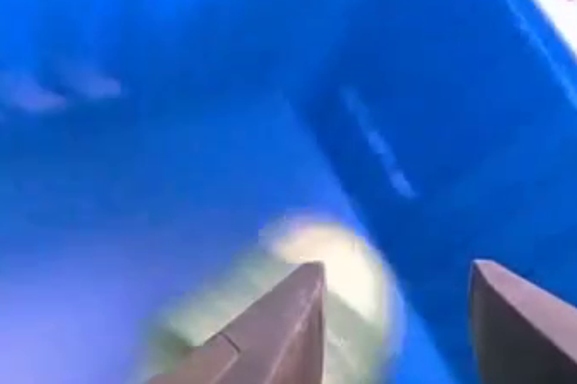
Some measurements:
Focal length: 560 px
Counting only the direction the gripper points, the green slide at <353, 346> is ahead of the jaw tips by 0.159 m.
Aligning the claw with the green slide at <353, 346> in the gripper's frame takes 0.009 m left and 0.131 m down.
